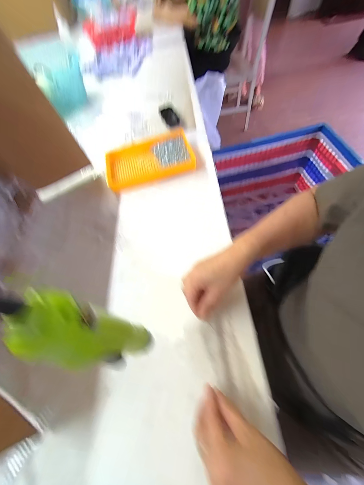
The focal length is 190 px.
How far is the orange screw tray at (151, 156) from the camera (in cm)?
55.0
